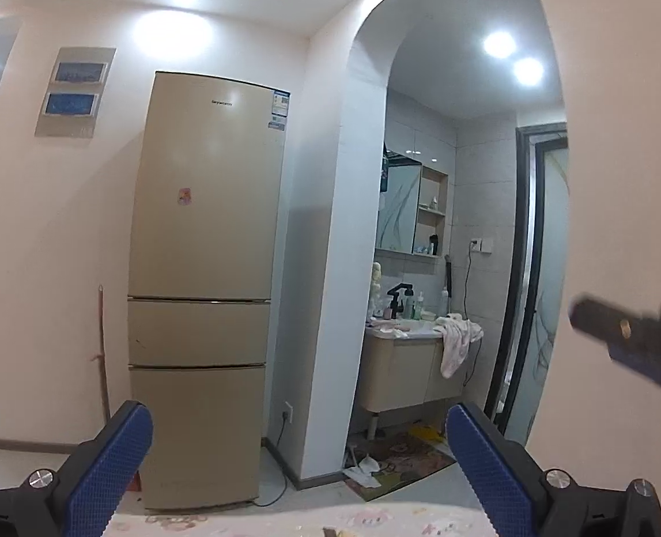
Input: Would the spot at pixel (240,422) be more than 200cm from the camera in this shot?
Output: Nope
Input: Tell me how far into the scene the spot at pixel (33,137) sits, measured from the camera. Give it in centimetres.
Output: Approx. 116cm
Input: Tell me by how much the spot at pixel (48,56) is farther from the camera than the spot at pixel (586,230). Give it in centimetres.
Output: Approx. 55cm
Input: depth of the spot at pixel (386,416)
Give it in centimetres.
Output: Approx. 231cm
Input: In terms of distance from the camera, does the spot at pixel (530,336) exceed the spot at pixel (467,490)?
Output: Yep
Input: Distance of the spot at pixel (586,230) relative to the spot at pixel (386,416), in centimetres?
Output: Approx. 206cm
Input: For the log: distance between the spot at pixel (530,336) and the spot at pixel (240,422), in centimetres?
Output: Approx. 181cm
